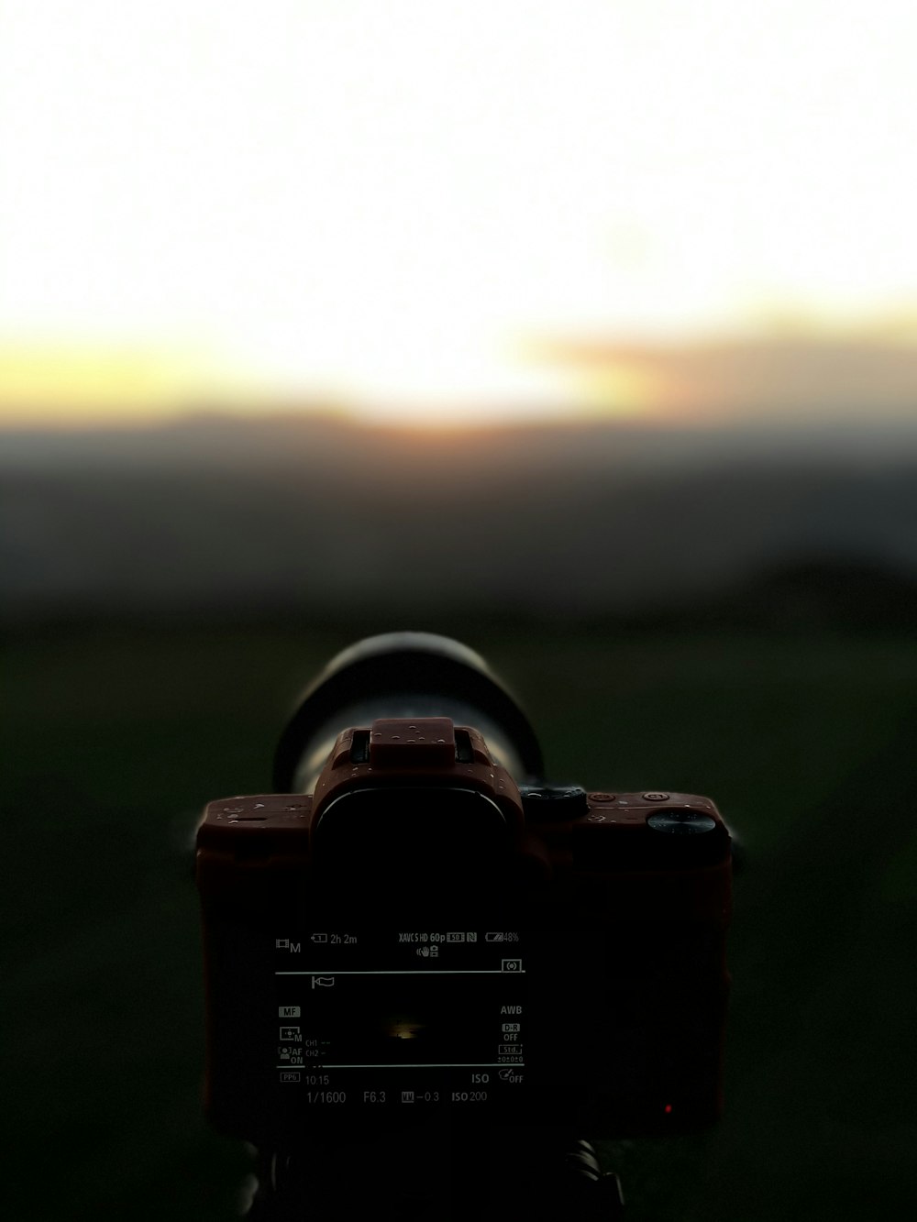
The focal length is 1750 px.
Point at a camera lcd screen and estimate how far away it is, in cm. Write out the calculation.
Position in the image: (399, 1016)
Endpoints: (279, 1020), (524, 1011)
Size in pixels = √((524 − 279)² + (1020 − 1011)²) = 245 px
Physical size ≈ 6.0 cm
Distance = focal length × physical size / size in pixels = 1750 × 6.0 / 245 = 42.9 cm
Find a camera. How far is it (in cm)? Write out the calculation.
Position in the image: (457, 923)
Endpoints: (200, 842), (724, 1007)
Size in pixels = √((724 − 200)² + (1007 − 842)²) = 549 px
Physical size ≈ 13.5 cm
Distance = focal length × physical size / size in pixels = 1750 × 13.5 / 549 = 43.0 cm
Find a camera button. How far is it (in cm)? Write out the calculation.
Position in the image: (681, 822)
Endpoints: (647, 820), (715, 824)
Size in pixels = √((715 − 647)² + (824 − 820)²) = 68 px
Physical size ≈ 1.7 cm
Distance = focal length × physical size / size in pixels = 1750 × 1.7 / 68 = 43.8 cm
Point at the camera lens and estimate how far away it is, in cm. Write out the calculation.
Position in the image: (403, 696)
Endpoints: (292, 718), (512, 696)
Size in pixels = √((512 − 292)² + (718 − 696)²) = 221 px
Physical size ≈ 7.5 cm
Distance = focal length × physical size / size in pixels = 1750 × 7.5 / 221 = 59.4 cm
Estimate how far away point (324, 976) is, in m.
0.426
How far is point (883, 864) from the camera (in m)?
0.810
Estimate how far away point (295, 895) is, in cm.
42.4
